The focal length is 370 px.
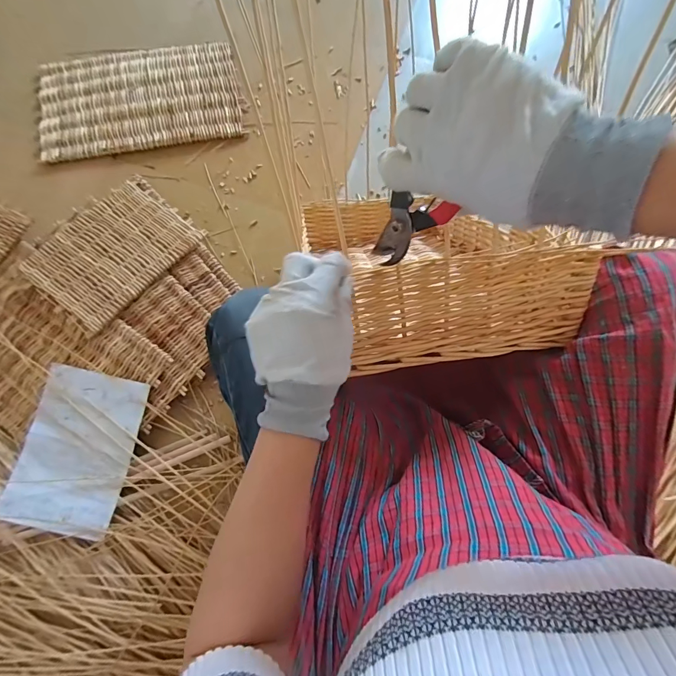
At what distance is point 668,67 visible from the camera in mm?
1031

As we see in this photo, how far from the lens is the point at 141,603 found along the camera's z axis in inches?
28.30

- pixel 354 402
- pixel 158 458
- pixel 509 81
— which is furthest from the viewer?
pixel 158 458

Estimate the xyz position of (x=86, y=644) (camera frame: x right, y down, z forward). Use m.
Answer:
(-0.451, 0.551, 0.669)

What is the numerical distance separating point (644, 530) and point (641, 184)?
0.418 meters

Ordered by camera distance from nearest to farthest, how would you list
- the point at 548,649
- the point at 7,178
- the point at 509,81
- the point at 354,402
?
the point at 548,649 < the point at 509,81 < the point at 354,402 < the point at 7,178

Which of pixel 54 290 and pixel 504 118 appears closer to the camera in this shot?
pixel 504 118

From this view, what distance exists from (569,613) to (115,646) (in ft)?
2.593

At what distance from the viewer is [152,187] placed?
3.104 ft

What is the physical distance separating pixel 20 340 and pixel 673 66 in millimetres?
1792

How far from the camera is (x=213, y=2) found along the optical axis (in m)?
1.081

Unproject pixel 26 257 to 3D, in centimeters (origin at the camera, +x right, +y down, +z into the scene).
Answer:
(-70.3, -18.2, 84.0)

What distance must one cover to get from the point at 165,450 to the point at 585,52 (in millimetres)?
1498

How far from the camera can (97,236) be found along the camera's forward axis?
33.46 inches

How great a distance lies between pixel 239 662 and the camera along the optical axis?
264mm

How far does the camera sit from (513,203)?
23.5 cm

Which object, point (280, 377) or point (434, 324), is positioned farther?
point (434, 324)

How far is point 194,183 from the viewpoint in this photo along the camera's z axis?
96.3cm

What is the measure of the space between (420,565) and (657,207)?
30.9 cm

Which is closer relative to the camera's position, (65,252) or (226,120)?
(65,252)

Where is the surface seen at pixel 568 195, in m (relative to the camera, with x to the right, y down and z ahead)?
(0.132, -0.081, 0.213)

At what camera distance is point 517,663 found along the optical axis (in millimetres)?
185

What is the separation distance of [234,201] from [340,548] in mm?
842
